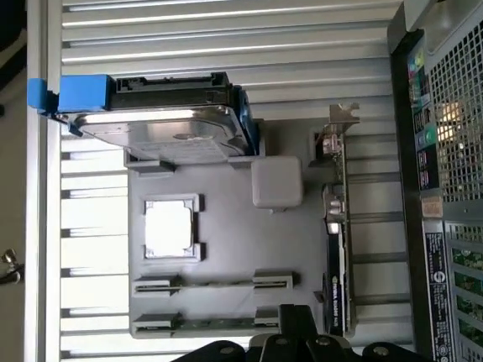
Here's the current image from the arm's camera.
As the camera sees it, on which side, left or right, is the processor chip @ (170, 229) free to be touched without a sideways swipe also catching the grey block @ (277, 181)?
Left
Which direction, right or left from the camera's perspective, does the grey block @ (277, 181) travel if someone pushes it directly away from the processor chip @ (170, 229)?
Right
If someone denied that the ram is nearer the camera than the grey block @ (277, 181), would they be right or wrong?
Right
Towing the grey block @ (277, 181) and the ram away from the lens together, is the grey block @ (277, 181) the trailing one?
Yes
